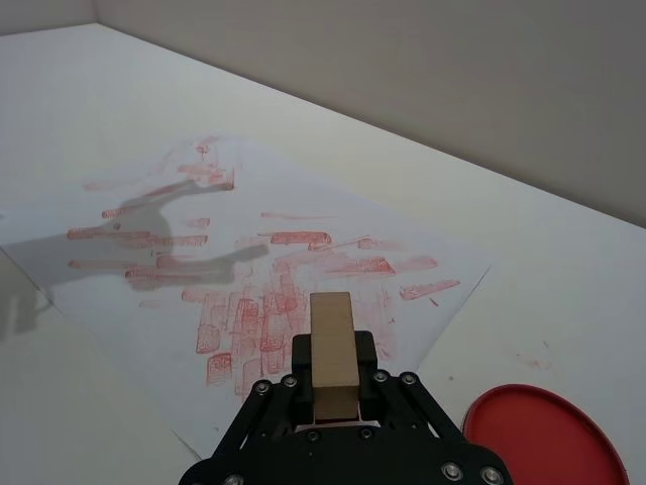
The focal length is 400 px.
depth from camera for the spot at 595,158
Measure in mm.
324 millimeters

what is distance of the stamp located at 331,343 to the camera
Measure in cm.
15 centimeters

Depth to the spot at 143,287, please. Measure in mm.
240 millimeters

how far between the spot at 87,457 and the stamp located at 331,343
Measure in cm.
11 centimeters

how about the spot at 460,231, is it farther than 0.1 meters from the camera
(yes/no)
yes

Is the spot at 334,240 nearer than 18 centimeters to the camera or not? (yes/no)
no

